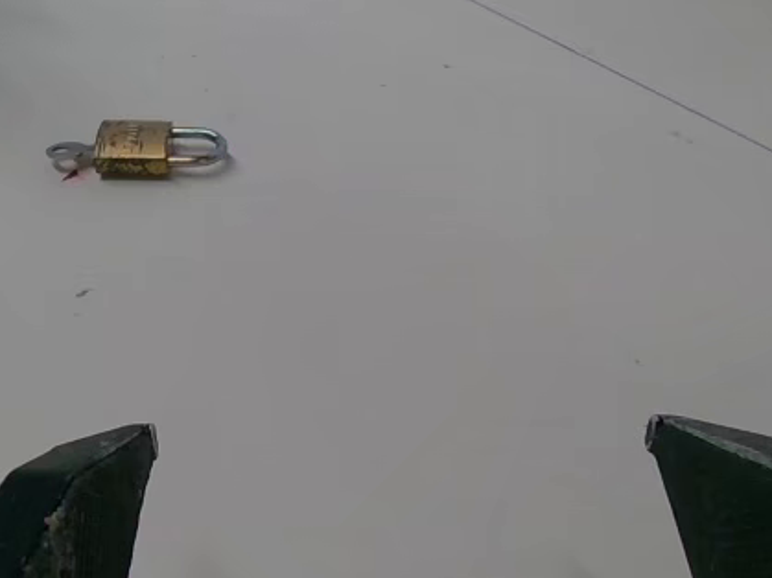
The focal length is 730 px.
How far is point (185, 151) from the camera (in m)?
0.245
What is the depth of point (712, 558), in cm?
8.7
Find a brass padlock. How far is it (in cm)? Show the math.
Pixel: (131, 150)
Opposite edges: (48, 149), (227, 149)
Apparent span = 227 − 48 = 179 px
True span ≈ 6.1 cm
Distance = focal length × true span ÷ apparent span = 730 × 6.1 ÷ 179 = 24.9 cm
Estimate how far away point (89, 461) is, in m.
0.079
